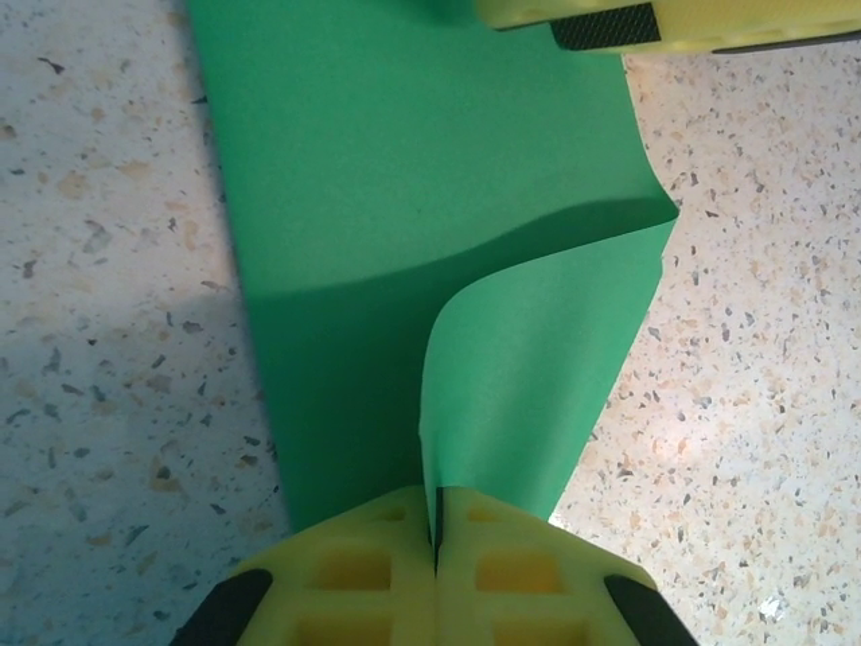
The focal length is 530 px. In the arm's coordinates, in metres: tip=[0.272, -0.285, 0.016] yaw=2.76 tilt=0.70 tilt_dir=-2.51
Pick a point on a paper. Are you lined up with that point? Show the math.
Paper: at (538, 365)
Spot straight below the gripper: (425, 507)
Offset right in the picture ≈ 0.022 m
Offset up in the picture ≈ 0.027 m
Picture right, in the arm's axes = (cos(yaw), sin(yaw)) = (cos(2.76), sin(2.76)) = (-0.928, 0.372)
Picture up, in the arm's axes = (-sin(yaw), cos(yaw)) = (-0.372, -0.928)
Move = offset right · picture right + offset up · picture up = 0.022 · (-0.928, 0.372) + 0.027 · (-0.372, -0.928) = (-0.030, -0.017) m
Goal = tip + move = (0.272, -0.285) + (-0.030, -0.017) = (0.242, -0.302) m
Length of the move = √((-0.030)² + (-0.017)²) = 0.034 m
Lined up (within 0.02 m)? 0.034 ≥ 0.02, so no
